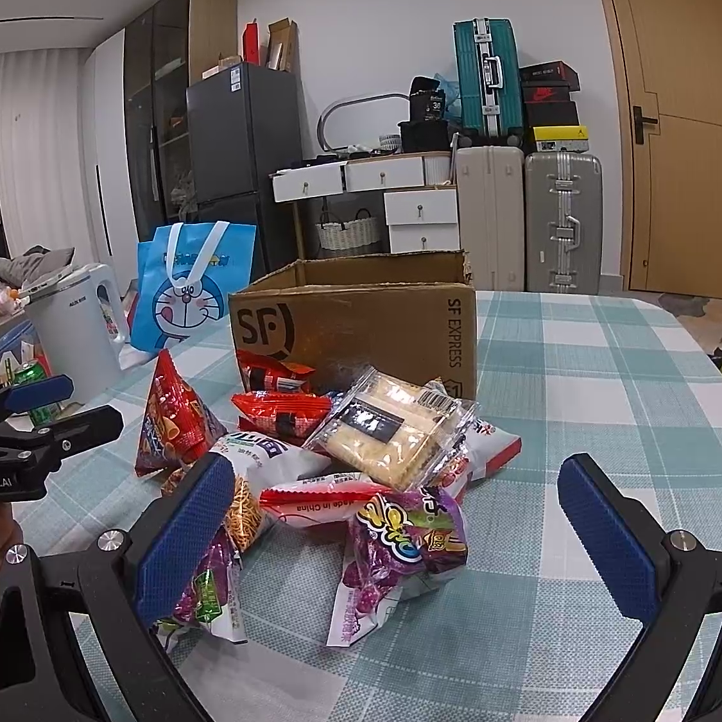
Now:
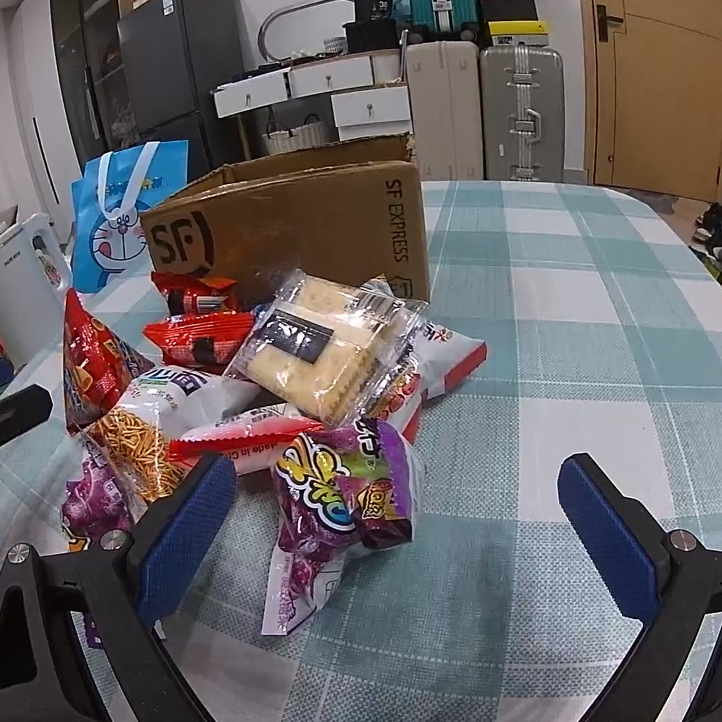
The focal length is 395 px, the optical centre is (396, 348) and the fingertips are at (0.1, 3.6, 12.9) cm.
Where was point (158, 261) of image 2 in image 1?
[240, 340]
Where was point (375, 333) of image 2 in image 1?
[438, 424]
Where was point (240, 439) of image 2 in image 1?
[326, 495]
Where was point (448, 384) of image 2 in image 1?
[489, 470]
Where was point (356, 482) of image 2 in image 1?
[420, 530]
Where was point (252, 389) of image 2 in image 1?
[325, 460]
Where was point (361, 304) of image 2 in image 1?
[427, 400]
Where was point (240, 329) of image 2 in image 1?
[319, 410]
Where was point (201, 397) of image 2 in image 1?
[281, 461]
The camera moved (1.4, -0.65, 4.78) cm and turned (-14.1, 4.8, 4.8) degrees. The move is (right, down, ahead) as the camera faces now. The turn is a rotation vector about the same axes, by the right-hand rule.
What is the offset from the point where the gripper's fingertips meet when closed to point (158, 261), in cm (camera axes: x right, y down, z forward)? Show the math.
Same point in image 1: (240, 340)
Lens distortion: too large to triangulate
Depth by eye ≈ 25.2 cm
Right of the camera ≈ -17.8 cm
Down from the camera ≈ -6.5 cm
From the fingertips = (right, down, depth) - fingertips = (-17.8, -6.5, 25.2) - (0.1, 3.6, 12.9) = (-17.9, -10.1, 12.3) cm
If I closed now, would that point be between the fingertips? no
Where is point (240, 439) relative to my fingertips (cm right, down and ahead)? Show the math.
Same point in image 1: (326, 495)
Lens distortion: too large to triangulate
Depth by eye ≈ 14.6 cm
Right of the camera ≈ -6.2 cm
Down from the camera ≈ 3.7 cm
From the fingertips = (right, down, depth) - fingertips = (-6.2, 3.7, 14.6) - (0.1, 3.6, 12.9) = (-6.3, 0.1, 1.7) cm
If I closed now, would that point be between the fingertips? no
